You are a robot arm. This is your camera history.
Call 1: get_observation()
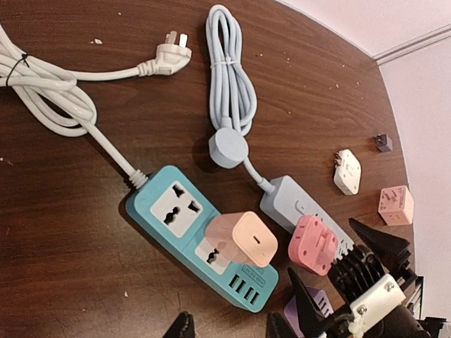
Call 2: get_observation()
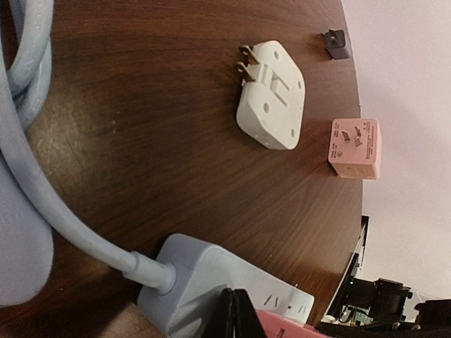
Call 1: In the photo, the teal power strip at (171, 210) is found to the left of the gripper.
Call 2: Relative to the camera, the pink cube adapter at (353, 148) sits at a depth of 0.249 m.
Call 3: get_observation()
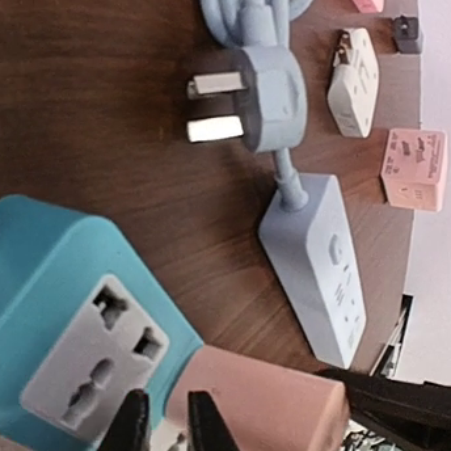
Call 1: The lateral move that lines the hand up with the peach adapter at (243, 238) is 0.010 m right.
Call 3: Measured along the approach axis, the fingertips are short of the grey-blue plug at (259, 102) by 0.067 m.
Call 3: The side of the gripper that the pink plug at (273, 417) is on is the right.
